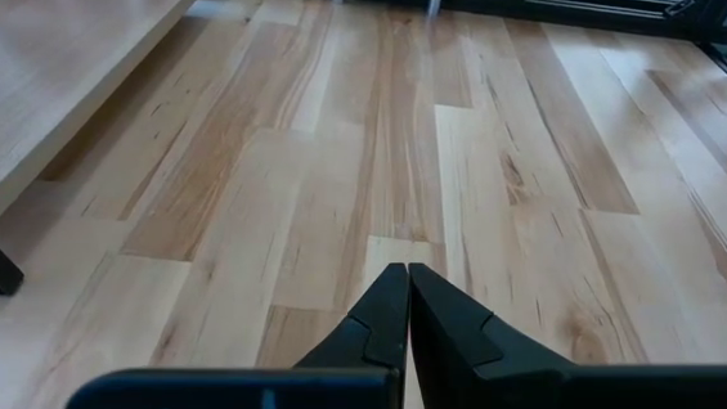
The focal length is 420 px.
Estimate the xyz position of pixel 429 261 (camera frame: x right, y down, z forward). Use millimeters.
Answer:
(35, 31, 224)

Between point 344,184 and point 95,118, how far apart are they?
17.6cm

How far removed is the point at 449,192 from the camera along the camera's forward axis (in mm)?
264

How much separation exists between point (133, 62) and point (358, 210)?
0.176 m

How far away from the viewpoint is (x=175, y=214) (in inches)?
9.13

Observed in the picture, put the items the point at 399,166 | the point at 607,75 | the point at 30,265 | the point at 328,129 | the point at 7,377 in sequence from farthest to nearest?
the point at 607,75 > the point at 328,129 > the point at 399,166 > the point at 30,265 > the point at 7,377

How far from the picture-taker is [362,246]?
0.747ft

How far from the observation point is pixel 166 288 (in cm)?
19.9

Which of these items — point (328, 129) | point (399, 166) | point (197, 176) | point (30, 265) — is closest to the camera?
point (30, 265)

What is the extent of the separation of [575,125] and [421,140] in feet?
0.442

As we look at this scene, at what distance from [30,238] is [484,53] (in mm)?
384

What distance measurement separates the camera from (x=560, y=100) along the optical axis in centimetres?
35.6

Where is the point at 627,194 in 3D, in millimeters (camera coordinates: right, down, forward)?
(178, -6, 277)

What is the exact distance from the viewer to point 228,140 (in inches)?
11.02

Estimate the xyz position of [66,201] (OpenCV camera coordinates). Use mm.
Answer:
(-164, -2, 232)

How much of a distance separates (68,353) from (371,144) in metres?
0.203

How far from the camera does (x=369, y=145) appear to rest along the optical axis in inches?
11.41

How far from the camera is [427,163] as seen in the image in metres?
0.282

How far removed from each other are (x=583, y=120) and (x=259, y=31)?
11.78 inches

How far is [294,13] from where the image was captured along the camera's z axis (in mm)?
430

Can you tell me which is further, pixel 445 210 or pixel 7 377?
pixel 445 210

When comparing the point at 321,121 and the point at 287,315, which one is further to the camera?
the point at 321,121

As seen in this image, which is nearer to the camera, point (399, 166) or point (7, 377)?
point (7, 377)
